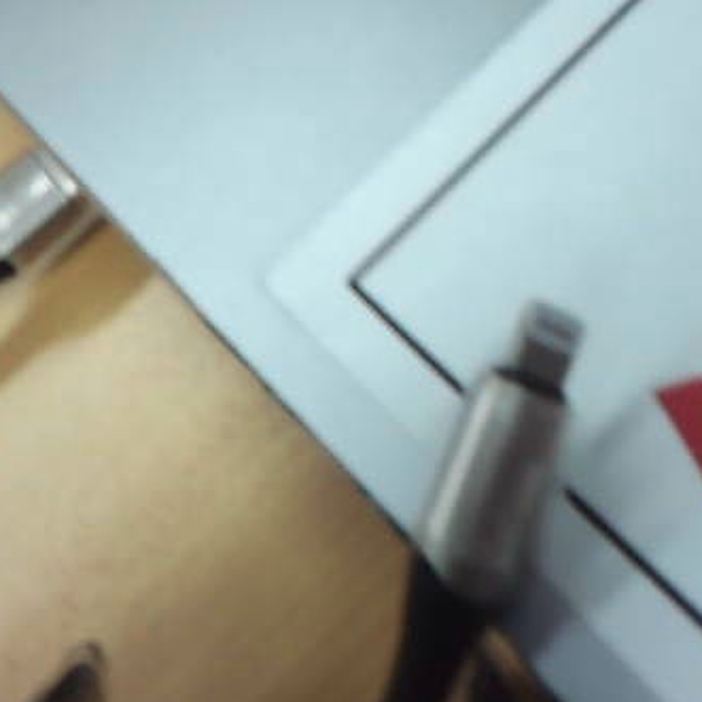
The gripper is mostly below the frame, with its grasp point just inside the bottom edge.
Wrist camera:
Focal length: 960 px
Tell me whether the laptop is above or below the gripper axis in the wrist view, and how far. Give it in mm. Answer in a sentence.

Shift 48 millimeters up to line up.

Checking alignment with the laptop: does the arm go left or right? Answer in a sentence.

For the laptop, it's right.

How far is the laptop in front of your fingers, counting only the direction they point? Give it in mm. Tell me briefly.

54 millimeters from the fingertips.

